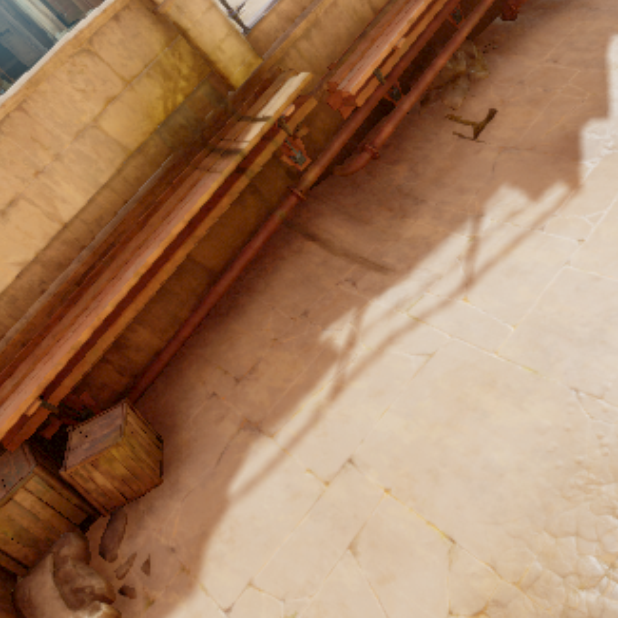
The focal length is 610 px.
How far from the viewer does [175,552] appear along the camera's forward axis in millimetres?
5360

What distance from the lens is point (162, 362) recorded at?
22.7 feet

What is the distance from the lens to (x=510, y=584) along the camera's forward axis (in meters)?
3.92

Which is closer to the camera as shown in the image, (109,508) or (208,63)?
(109,508)

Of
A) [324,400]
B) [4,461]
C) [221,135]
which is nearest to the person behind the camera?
[324,400]

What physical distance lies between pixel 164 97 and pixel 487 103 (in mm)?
4003

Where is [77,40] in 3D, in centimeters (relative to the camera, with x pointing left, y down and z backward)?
(216, -256, -578)

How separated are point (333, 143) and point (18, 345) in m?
3.97

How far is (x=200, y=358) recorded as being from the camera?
268 inches

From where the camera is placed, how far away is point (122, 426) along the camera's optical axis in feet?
19.0

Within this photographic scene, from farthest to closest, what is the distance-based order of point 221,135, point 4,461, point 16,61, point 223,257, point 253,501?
point 16,61, point 223,257, point 221,135, point 4,461, point 253,501

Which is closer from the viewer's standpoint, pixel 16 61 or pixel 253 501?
pixel 253 501

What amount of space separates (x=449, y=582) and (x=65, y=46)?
5537 millimetres

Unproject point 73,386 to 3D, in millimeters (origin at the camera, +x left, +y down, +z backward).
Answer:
(2274, 707, -6541)

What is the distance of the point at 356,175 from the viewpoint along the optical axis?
7459 mm

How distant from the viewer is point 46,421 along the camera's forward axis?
651 centimetres

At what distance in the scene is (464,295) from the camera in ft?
18.8

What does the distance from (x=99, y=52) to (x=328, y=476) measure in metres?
4.49

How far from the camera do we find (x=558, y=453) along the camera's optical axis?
4.27 m

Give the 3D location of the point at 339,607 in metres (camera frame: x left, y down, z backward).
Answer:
(-0.25, 2.00, -4.49)

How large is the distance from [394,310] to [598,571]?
9.62ft

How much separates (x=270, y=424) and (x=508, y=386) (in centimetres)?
218

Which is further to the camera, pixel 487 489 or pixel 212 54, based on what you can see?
pixel 212 54
